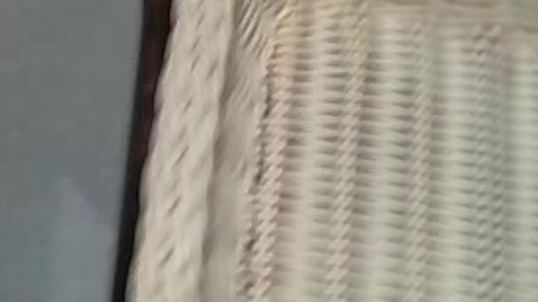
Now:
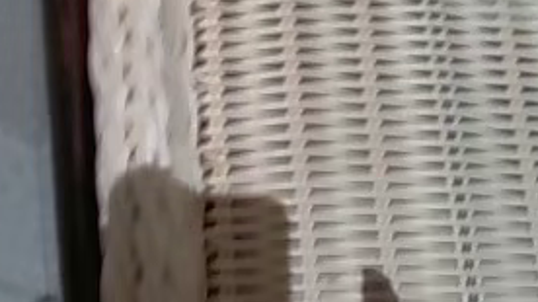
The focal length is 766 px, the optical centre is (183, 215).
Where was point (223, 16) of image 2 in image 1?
[287, 144]
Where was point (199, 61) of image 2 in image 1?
[257, 185]
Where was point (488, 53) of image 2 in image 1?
out of view
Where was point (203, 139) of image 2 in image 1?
[251, 254]
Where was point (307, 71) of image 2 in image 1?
[358, 205]
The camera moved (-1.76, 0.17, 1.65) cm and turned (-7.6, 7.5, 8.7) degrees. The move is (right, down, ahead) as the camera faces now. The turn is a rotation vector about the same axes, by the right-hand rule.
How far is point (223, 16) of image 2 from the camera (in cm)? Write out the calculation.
In image 1: (287, 144)
Lens distortion: small
With the camera's turn undone = (287, 144) rotated by (7.6, -7.5, -8.7) degrees = (168, 33)
Disparity in x = 168 - 223 = -55 px
Pixels from centre = 168 - 183 = -15 px
Depth = (focal length * move right - pixels from centre * move ahead) / disparity = (766 * (-1.76) - (-15) * 1.65) / (-55) = (-1348.16 - (-24.75)) / (-55) = -1323.41 / (-55) = 24.1 cm
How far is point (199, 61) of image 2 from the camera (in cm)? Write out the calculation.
In image 1: (257, 185)
Lens distortion: small
With the camera's turn undone = (257, 185) rotated by (7.6, -7.5, -8.7) degrees = (144, 79)
Disparity in x = 144 - 199 = -55 px
Pixels from centre = 144 - 183 = -39 px
Depth = (focal length * move right - pixels from centre * move ahead) / disparity = (766 * (-1.76) - (-39) * 1.65) / (-55) = (-1348.16 - (-64.35)) / (-55) = -1283.81 / (-55) = 23.3 cm
